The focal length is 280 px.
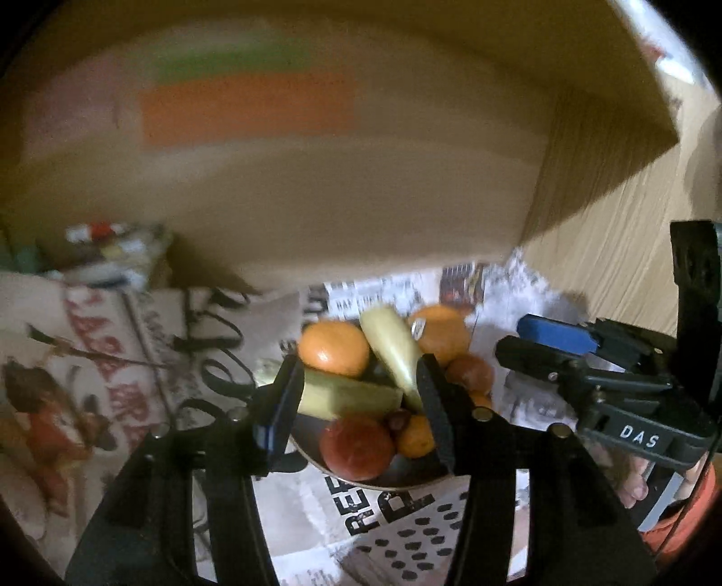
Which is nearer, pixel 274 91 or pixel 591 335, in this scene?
pixel 591 335

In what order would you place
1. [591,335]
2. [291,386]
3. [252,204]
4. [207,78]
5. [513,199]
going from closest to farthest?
1. [291,386]
2. [591,335]
3. [207,78]
4. [252,204]
5. [513,199]

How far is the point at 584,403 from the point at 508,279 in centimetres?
39.1

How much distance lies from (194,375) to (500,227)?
44.9 cm

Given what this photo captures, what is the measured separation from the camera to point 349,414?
0.583 feet

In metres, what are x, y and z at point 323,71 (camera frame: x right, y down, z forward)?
(-0.034, -0.201, 0.194)

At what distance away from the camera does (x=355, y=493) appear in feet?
0.547

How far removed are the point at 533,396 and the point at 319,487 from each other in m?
0.237

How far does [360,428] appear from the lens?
160 millimetres

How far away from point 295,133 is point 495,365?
32.2 centimetres

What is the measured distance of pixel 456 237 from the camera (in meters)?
0.371

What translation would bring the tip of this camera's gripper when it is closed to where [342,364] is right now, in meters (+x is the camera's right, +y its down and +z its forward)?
(-0.015, 0.026, 0.094)

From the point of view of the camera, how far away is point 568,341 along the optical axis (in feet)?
0.461

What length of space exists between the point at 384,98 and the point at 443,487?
1.162ft

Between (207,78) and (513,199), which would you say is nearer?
(207,78)

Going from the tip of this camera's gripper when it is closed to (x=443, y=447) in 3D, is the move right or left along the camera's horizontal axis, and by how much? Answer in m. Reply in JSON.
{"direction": "right", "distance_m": 0.027}

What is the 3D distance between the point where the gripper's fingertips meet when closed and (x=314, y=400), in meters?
0.079

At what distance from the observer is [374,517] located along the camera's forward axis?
153mm

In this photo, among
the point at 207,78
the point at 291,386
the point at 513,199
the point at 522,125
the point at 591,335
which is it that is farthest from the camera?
the point at 513,199

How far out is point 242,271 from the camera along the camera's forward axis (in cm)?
28.9

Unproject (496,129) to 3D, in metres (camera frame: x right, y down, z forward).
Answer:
(0.173, -0.208, 0.283)

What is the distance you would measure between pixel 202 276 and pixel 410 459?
27.4cm

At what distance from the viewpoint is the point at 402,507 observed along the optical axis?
0.160 metres

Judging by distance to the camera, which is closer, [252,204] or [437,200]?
[252,204]

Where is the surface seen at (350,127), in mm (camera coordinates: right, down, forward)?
(-11, -160, 239)

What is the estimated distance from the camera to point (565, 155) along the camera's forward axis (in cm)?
29.2

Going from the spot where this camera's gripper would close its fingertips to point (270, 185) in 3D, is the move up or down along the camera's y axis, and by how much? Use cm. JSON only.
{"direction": "up", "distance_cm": 13.8}
